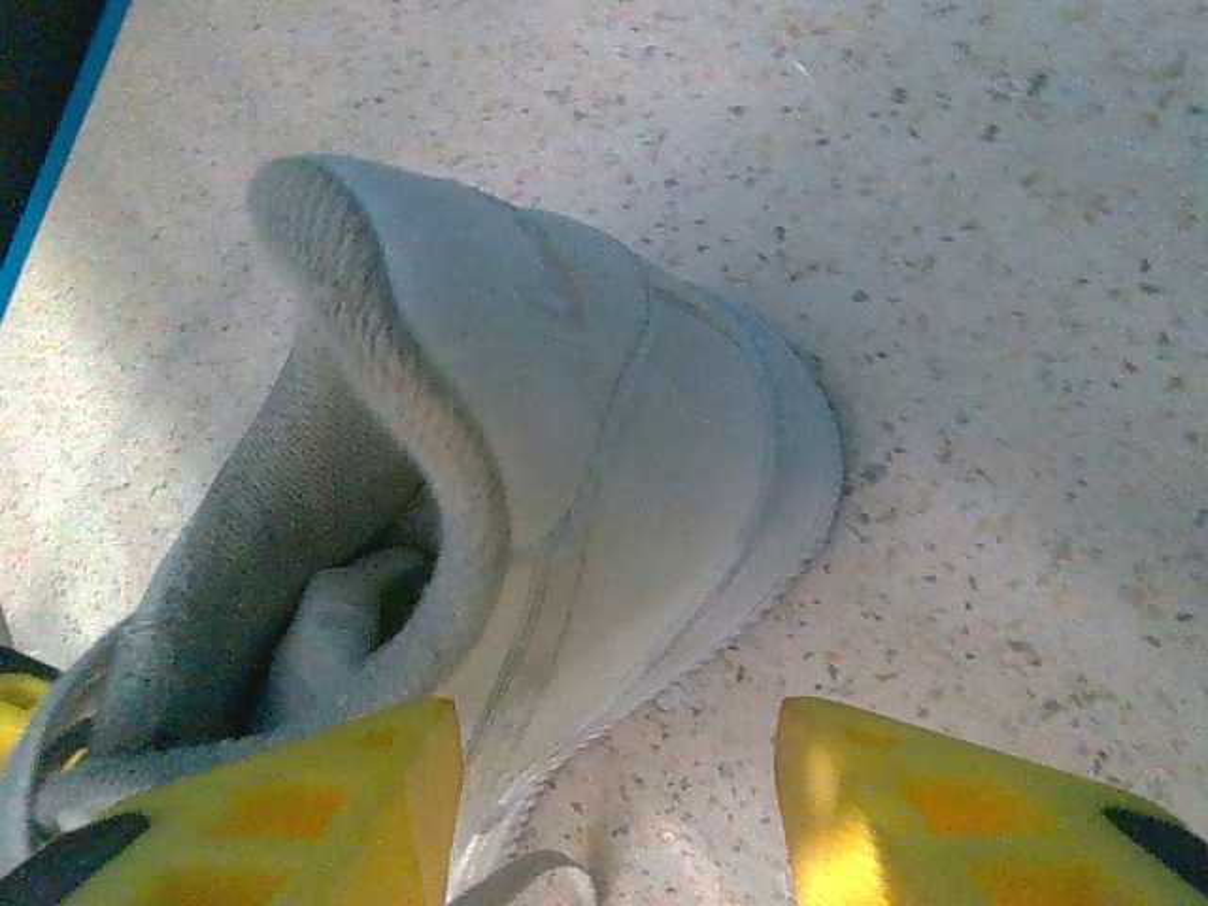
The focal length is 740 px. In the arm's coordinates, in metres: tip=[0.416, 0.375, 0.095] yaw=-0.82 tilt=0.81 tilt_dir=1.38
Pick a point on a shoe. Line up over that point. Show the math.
Shoe: at (589, 565)
Going straight down, the gripper lands at: (811, 670)
Offset right in the image ≈ -0.006 m
Offset up in the image ≈ 0.022 m
Image right, in the arm's axes = (cos(yaw), sin(yaw)) = (cos(-0.82), sin(-0.82)) = (0.682, -0.731)
Image up, in the arm's axes = (-sin(yaw), cos(yaw)) = (0.731, 0.682)
Move = offset right × image right + offset up × image up = -0.006 × (0.682, -0.731) + 0.022 × (0.731, 0.682) = (0.012, 0.019) m
New position = tip + move = (0.416, 0.375) + (0.012, 0.019) = (0.428, 0.394) m
Length of the move = √(0.012² + 0.019²) = 0.022 m
Lined up before the move (within 0.02 m)? 0.022 ≥ 0.02, so no
